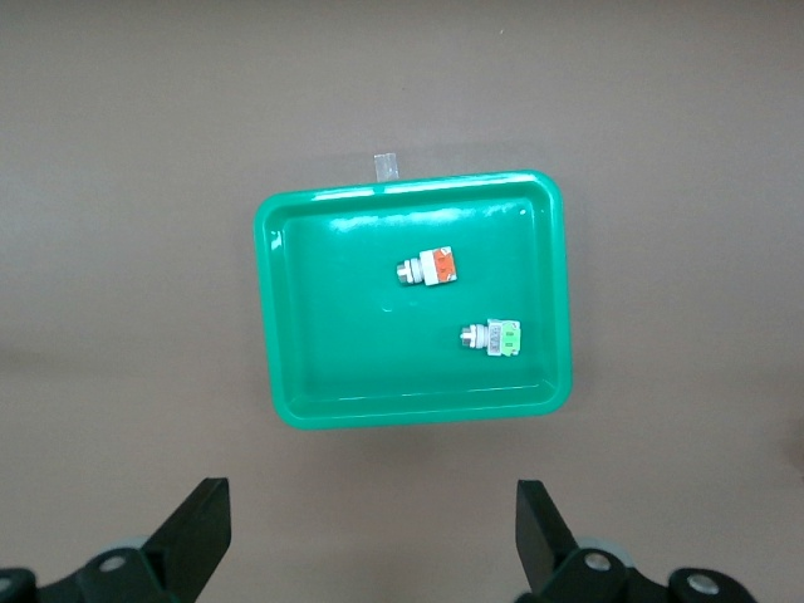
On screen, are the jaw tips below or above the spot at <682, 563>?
Above.
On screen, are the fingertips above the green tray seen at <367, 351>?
No.
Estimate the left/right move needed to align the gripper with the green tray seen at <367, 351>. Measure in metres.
0.036 metres to the left.
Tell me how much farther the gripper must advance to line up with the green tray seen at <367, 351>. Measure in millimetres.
About 409 millimetres.
